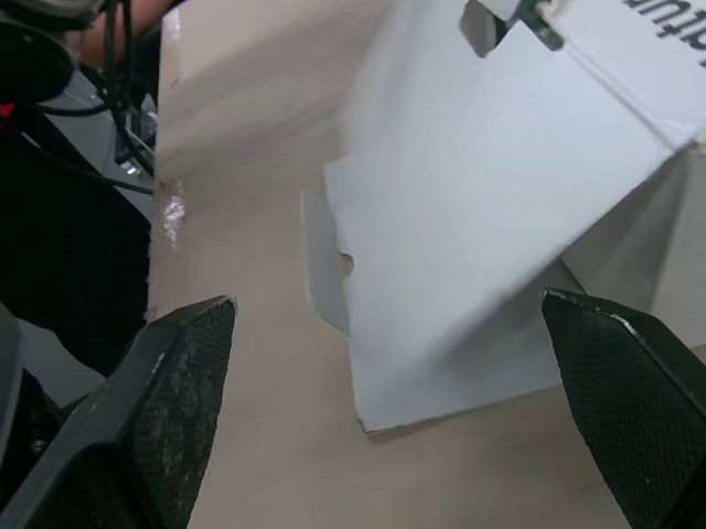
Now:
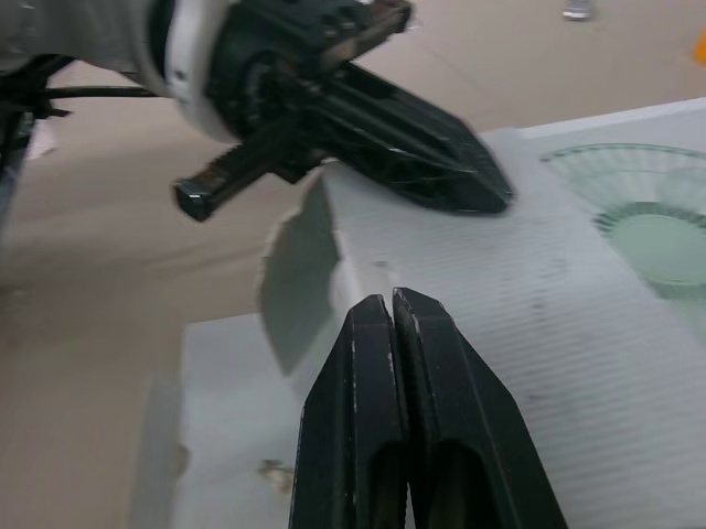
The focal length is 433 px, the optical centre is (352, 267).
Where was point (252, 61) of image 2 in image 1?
out of view
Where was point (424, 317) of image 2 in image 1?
on the gripper
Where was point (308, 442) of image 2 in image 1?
on the gripper
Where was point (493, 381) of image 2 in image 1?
on the gripper
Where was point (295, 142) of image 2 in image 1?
out of view
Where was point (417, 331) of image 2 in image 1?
on the gripper
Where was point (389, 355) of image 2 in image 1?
on the gripper
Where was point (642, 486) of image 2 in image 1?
out of view
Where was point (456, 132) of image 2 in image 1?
out of view
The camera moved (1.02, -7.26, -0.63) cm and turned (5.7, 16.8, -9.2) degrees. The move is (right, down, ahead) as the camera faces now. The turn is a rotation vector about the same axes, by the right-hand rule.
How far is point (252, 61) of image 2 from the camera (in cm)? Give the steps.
Match in image 1: out of view, so can't triangulate
Depth: about 13.9 cm
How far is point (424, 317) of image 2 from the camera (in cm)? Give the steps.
Match in image 1: it moves with the camera, so can't triangulate
Depth: about 7.8 cm
